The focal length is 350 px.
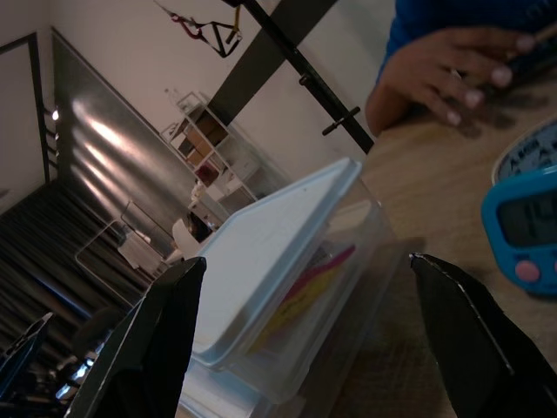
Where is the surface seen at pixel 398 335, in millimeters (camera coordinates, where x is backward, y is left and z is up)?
(-254, -86, -94)

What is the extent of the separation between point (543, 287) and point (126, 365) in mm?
209

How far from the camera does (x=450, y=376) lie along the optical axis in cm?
8.3

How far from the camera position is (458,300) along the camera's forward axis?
8.2 cm

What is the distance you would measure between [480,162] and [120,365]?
14.79 inches

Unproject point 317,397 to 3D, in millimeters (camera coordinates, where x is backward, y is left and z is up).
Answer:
(-254, -28, -139)

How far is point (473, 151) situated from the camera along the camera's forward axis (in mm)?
376

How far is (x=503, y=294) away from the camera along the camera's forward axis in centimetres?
21.6

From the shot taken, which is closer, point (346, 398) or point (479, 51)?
point (346, 398)

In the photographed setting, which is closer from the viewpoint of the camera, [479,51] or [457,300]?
[457,300]

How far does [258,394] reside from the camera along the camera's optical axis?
0.646ft

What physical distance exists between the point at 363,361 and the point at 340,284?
0.216ft

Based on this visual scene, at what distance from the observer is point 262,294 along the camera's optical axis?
0.191 metres

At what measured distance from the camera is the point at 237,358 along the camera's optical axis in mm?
180

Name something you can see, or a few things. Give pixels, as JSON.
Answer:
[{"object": "clear-walled containers", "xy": [287, 286]}]

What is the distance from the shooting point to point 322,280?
9.55 inches

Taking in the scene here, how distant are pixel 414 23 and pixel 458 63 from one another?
0.246 meters

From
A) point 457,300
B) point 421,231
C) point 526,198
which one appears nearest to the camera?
point 457,300
